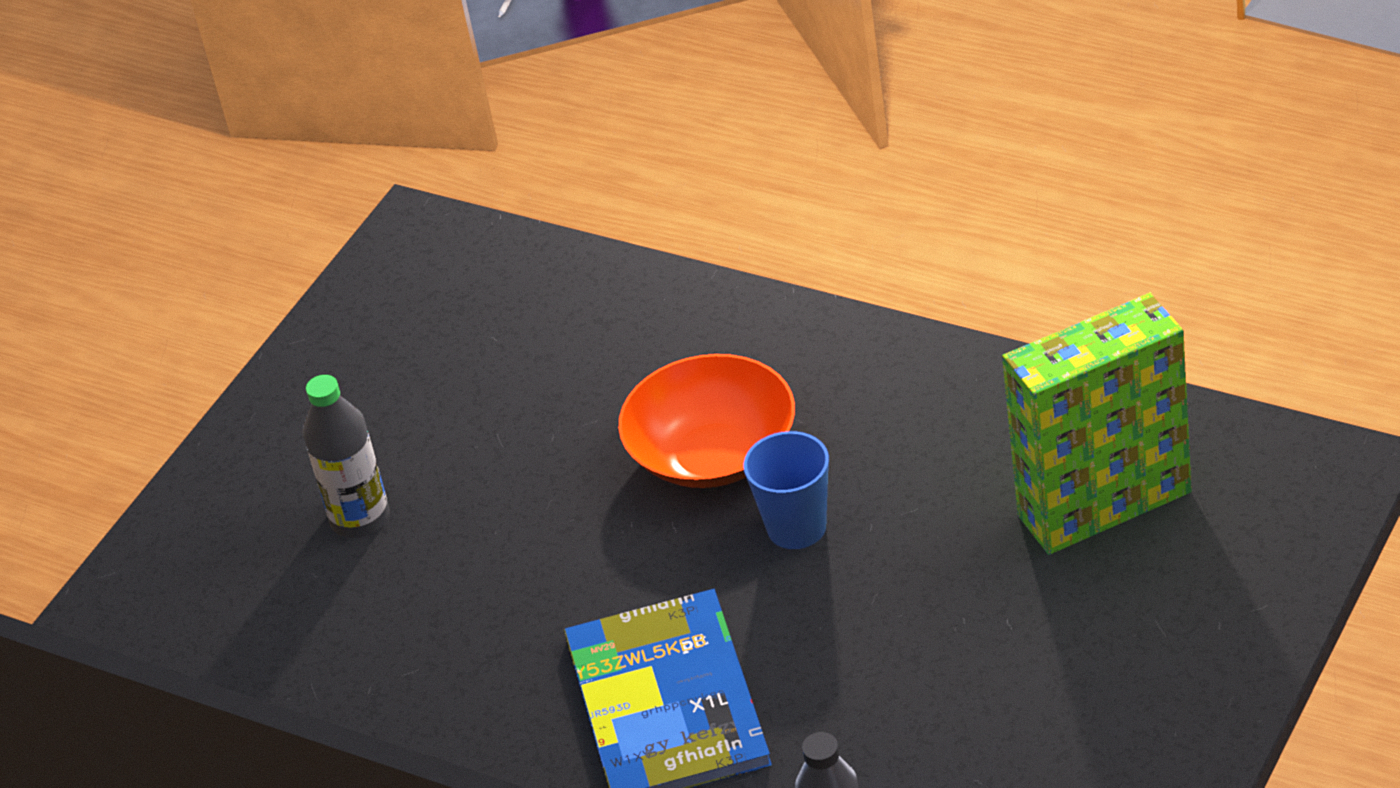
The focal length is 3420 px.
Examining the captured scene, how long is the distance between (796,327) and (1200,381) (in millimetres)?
1083

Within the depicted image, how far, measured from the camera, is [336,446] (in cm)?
327.2

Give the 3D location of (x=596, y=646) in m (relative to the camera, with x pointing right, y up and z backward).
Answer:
(-0.096, -0.235, -3.189)

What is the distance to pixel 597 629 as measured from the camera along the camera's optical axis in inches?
126.16

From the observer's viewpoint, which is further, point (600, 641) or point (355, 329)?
point (355, 329)

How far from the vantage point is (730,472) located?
3281 mm

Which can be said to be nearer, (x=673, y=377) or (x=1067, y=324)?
(x=673, y=377)

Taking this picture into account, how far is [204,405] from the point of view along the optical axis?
4.644 metres

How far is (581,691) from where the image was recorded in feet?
10.395

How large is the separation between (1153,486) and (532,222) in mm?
798

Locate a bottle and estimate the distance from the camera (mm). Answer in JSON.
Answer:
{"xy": [343, 461], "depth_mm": 3286}

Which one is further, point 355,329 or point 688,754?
point 355,329

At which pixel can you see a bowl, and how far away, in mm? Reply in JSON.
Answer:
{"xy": [704, 418], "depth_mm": 3406}

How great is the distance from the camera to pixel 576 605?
10.674 feet

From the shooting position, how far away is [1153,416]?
10.372 feet

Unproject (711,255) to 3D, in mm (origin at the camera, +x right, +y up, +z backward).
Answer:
(16, 191, -4726)

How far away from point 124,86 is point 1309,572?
8.390ft

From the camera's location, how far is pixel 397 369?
352.6cm

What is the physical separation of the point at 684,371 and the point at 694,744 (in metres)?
0.464
